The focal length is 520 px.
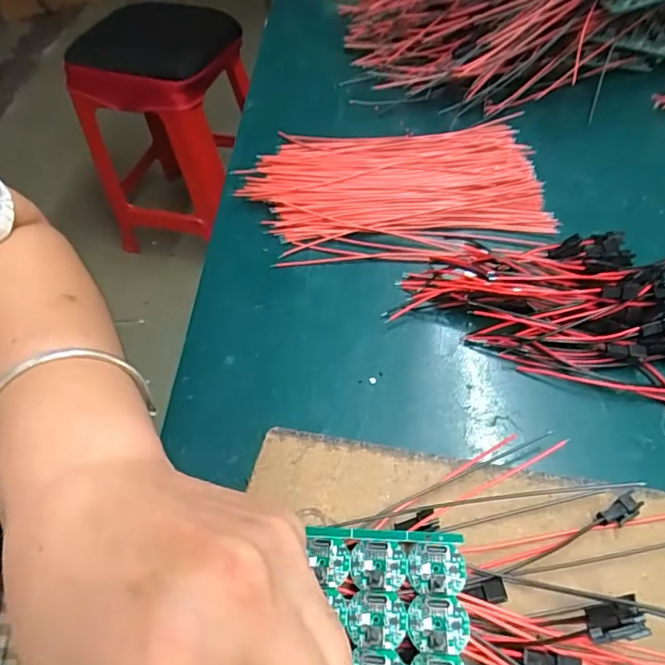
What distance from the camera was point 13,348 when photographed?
22.3 cm

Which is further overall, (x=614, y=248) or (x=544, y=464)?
(x=614, y=248)

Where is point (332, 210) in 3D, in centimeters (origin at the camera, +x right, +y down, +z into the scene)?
(0.0, -8.1, 34.5)

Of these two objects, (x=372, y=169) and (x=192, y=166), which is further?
(x=192, y=166)

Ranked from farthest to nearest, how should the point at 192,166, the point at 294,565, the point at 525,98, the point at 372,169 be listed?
the point at 192,166 > the point at 525,98 > the point at 372,169 > the point at 294,565

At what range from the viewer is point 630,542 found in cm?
21.3

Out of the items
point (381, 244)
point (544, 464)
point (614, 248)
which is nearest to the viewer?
point (544, 464)

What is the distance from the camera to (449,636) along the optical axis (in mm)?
182

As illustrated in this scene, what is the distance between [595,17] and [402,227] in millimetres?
262

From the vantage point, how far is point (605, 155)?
37.8 cm

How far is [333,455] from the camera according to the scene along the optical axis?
0.24 metres

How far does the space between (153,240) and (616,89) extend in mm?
1280

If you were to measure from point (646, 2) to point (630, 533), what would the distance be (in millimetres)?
440

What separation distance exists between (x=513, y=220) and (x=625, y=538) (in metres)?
0.20

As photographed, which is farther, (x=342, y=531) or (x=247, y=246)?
(x=247, y=246)

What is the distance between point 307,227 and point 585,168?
0.664 ft

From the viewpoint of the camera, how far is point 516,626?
18.8 centimetres

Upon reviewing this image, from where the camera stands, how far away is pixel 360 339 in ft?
0.95

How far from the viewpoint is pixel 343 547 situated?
8.06 inches

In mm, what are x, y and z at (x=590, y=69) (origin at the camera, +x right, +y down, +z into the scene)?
(226, -230, 453)

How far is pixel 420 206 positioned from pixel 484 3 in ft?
0.68

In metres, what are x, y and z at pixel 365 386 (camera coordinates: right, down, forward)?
(0.017, 0.028, 0.271)

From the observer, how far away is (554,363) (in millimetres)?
270
